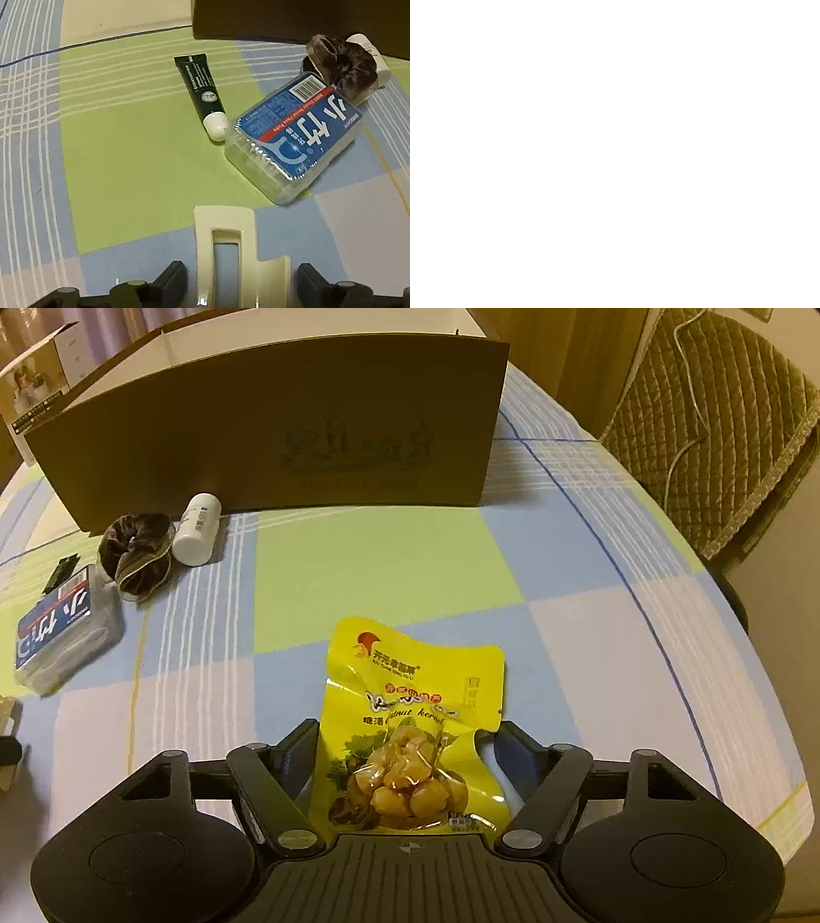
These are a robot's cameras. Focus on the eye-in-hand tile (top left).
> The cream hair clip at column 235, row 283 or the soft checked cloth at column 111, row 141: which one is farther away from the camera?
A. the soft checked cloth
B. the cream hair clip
A.
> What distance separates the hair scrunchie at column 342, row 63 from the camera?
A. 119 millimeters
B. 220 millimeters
B.
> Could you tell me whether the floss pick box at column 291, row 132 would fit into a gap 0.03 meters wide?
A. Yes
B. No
B.
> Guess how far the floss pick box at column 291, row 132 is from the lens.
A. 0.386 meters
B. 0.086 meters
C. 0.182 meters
C.
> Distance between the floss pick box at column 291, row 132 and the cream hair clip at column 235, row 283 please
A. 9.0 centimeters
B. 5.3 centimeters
A.
